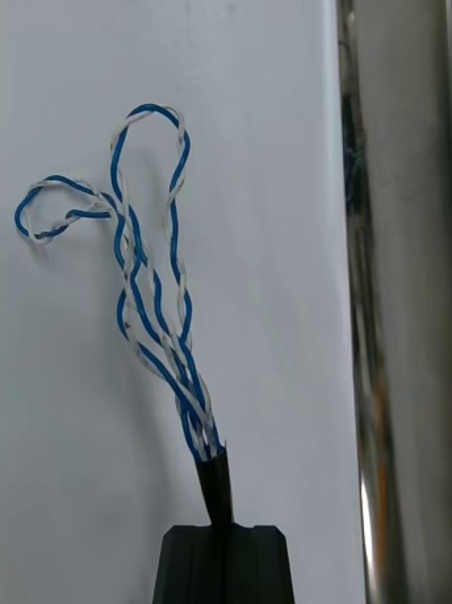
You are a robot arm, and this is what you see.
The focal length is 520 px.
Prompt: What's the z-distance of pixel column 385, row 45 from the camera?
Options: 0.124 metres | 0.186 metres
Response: 0.124 metres

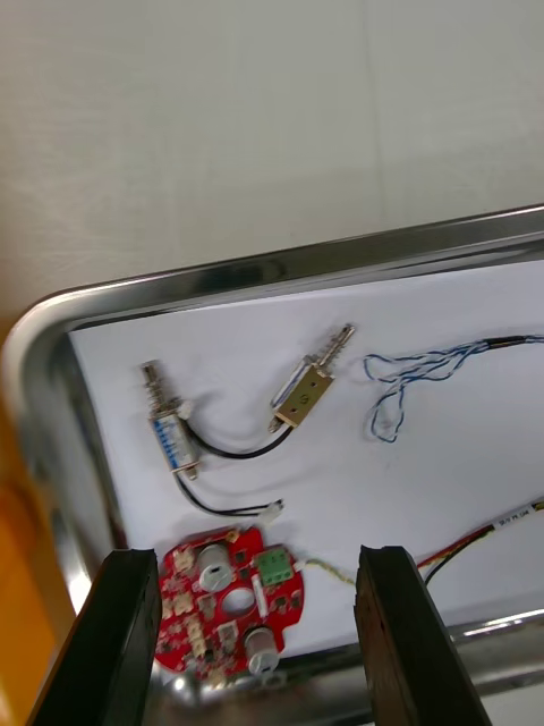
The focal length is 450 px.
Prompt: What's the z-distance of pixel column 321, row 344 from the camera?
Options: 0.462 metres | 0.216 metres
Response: 0.216 metres

